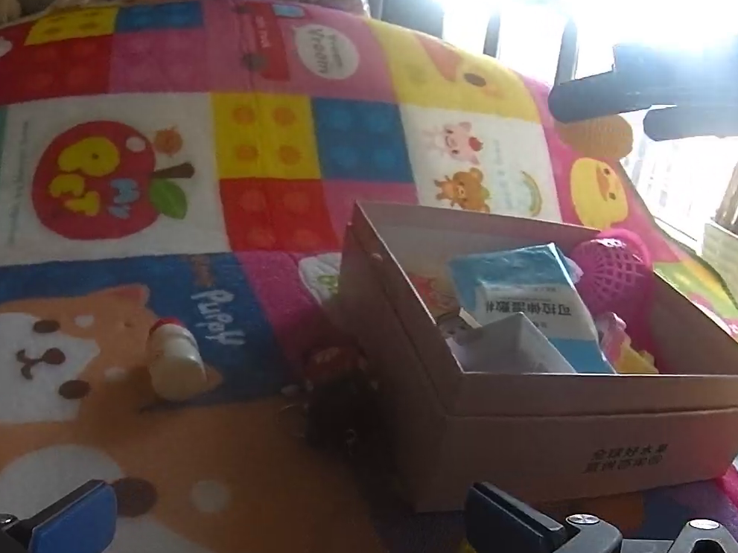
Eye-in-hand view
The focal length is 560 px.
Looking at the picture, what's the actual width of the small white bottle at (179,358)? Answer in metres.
Approximately 0.026 metres.

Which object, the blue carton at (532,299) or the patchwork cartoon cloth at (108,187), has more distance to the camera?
It would be the patchwork cartoon cloth.

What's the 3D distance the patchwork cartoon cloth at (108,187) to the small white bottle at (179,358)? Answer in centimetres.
About 26.6 centimetres.

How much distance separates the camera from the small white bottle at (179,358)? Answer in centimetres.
Roughly 26.0 centimetres.

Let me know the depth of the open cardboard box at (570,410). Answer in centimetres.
I'd say 19.5 centimetres.

